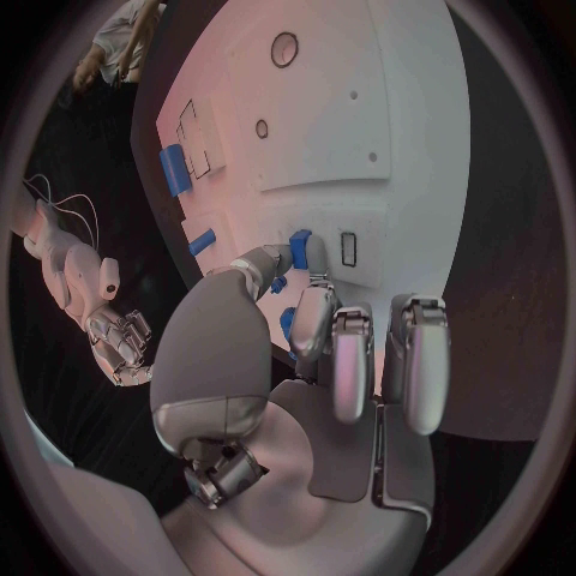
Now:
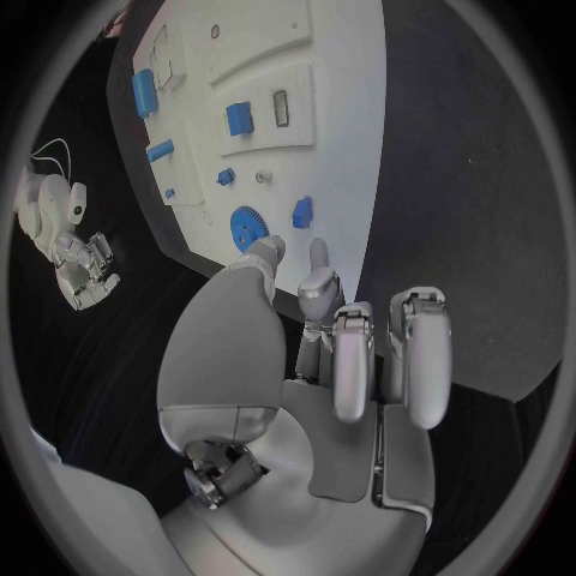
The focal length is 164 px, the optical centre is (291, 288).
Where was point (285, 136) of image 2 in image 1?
[350, 274]
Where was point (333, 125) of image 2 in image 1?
[400, 271]
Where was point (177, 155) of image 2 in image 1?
[219, 245]
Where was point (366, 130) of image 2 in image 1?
[431, 281]
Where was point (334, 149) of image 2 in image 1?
[397, 291]
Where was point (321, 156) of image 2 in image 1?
[383, 294]
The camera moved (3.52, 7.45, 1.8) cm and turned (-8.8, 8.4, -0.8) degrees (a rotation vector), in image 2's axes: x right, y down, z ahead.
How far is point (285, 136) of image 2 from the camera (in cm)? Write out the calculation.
In image 1: (350, 274)
Lens distortion: too large to triangulate
Depth ~ 11.7 cm
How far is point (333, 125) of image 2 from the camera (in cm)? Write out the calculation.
In image 1: (400, 271)
Lens distortion: too large to triangulate
Depth ~ 10.1 cm
